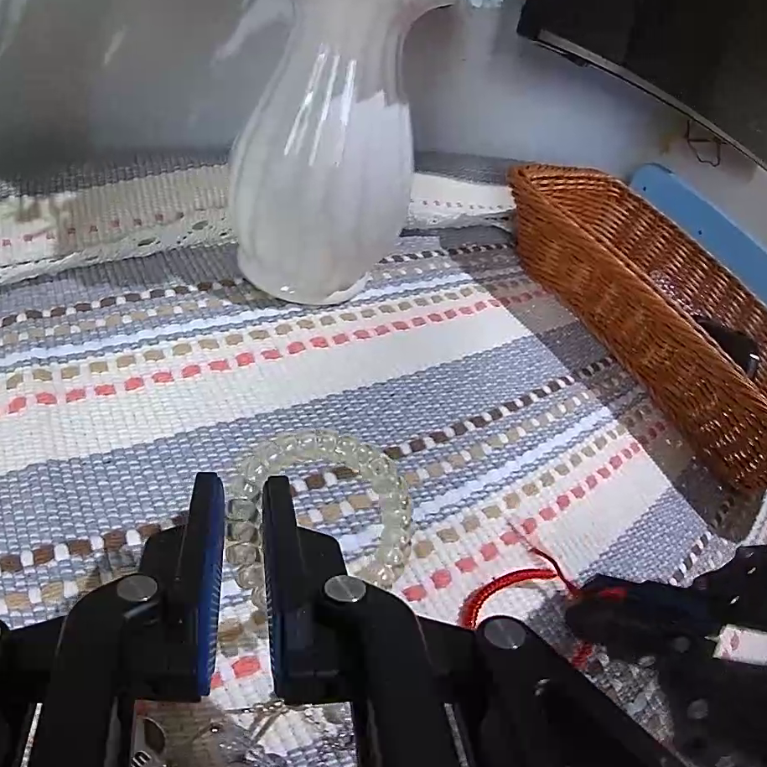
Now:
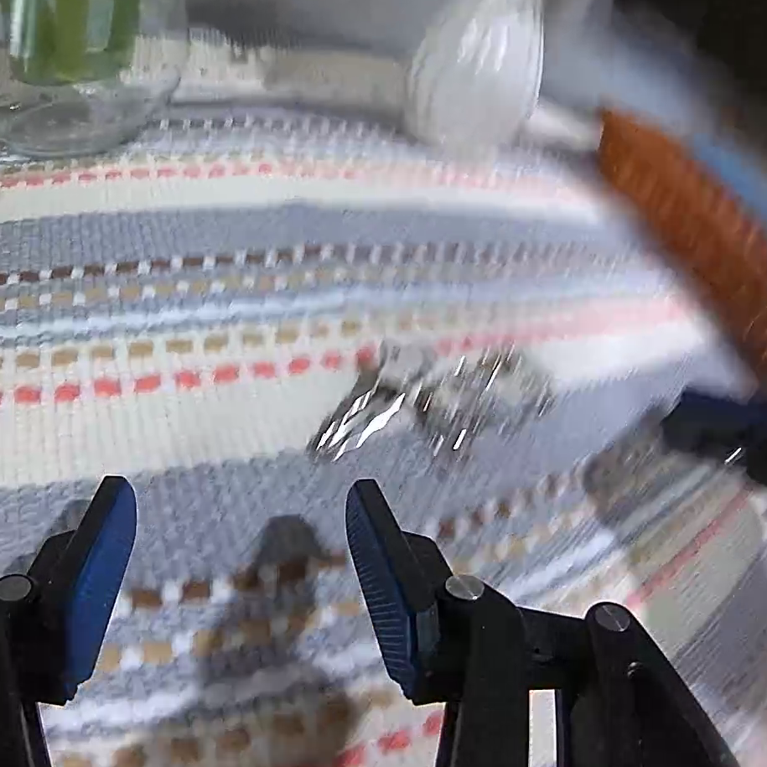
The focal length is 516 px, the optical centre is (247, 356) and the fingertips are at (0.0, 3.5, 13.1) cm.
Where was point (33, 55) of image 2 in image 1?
out of view
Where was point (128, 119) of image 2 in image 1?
out of view
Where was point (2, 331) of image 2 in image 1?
out of view
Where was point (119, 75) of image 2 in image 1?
out of view
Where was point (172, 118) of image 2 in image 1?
out of view
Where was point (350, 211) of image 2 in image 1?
[118, 454]
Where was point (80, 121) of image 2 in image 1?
out of view
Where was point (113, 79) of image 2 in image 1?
out of view
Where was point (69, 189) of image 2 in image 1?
out of view
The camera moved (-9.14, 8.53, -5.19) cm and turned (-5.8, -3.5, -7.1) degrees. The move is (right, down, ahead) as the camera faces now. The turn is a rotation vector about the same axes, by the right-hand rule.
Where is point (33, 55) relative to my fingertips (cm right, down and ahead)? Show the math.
Match in image 1: out of view, so can't triangulate
Estimated depth ≈ 18.7 cm
Right of the camera ≈ -9.6 cm
Down from the camera ≈ -13.4 cm
From the fingertips = (right, down, depth) − fingertips = (-9.6, -13.4, 18.7) − (0.0, 3.5, 13.1) = (-9.6, -16.9, 5.6) cm
Would the fingertips close on that exact spot? no
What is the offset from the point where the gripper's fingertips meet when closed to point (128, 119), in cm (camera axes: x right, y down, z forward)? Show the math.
Match in image 1: out of view, so can't triangulate
Estimated depth ≈ 25.6 cm
Right of the camera ≈ -6.5 cm
Down from the camera ≈ -13.0 cm
From the fingertips = (right, down, depth) − fingertips = (-6.5, -13.0, 25.6) − (0.0, 3.5, 13.1) = (-6.5, -16.5, 12.5) cm
Would the fingertips close on that exact spot? no
